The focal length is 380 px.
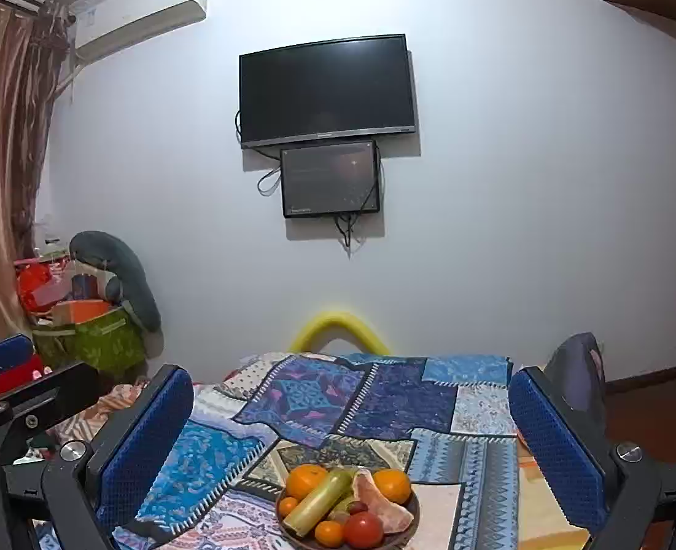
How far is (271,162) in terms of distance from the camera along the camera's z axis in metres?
1.567

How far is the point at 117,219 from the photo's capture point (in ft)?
5.629

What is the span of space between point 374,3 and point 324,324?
4.771ft

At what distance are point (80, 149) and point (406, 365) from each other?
6.664 ft

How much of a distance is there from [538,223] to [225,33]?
5.512ft

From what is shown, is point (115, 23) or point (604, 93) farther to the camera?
point (115, 23)

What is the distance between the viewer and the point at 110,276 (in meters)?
1.563

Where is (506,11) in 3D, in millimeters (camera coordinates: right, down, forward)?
(757, -1191, 1295)

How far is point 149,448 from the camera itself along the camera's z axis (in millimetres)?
92

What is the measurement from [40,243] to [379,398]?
80.00 inches

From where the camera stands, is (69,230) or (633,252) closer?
(633,252)

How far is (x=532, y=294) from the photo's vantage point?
1.497m

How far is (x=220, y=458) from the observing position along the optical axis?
569 mm

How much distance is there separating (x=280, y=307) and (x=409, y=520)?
1.322 m

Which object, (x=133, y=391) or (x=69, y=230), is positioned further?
(x=69, y=230)

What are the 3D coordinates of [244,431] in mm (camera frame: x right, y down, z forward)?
(-174, 290, 649)

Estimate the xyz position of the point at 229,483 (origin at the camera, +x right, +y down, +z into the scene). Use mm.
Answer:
(-172, 327, 516)

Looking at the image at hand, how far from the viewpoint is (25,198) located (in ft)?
5.097

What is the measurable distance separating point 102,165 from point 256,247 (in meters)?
1.012

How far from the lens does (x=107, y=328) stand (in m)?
1.494

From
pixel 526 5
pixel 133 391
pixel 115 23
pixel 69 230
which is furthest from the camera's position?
pixel 69 230

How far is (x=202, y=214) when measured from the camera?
5.401ft

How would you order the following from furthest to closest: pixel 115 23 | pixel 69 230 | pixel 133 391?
pixel 69 230
pixel 115 23
pixel 133 391
